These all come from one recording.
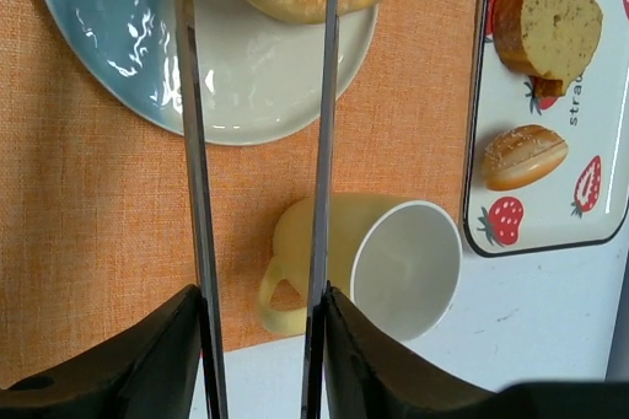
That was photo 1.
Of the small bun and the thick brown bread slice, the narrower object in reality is the small bun.
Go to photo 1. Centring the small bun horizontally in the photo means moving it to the left.
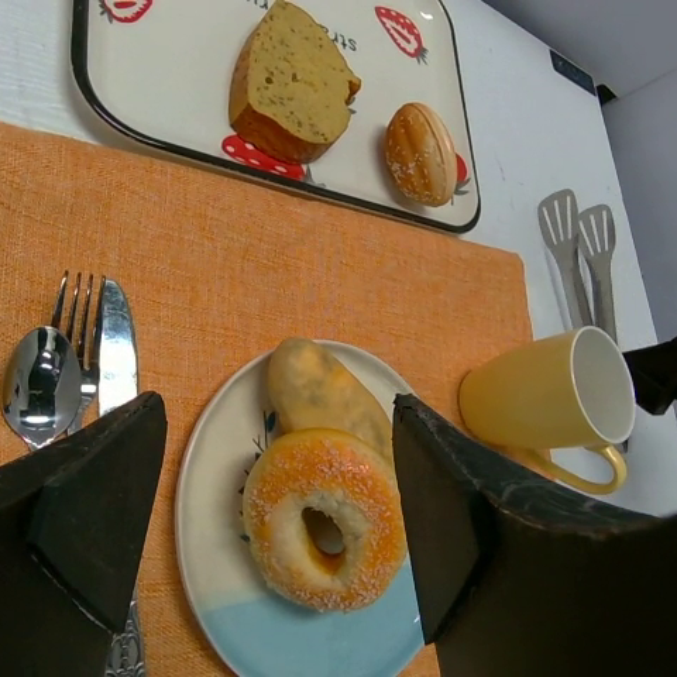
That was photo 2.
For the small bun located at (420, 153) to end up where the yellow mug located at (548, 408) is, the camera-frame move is 2.8 in right, 7.5 in down and 2.2 in back.
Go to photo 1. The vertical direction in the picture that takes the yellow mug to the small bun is up.
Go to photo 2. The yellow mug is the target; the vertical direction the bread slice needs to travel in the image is down.
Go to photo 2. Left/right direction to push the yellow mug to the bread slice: left.
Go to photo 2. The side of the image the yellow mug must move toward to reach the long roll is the left.
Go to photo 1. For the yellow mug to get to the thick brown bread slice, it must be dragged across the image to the right.
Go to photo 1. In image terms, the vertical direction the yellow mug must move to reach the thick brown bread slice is up.
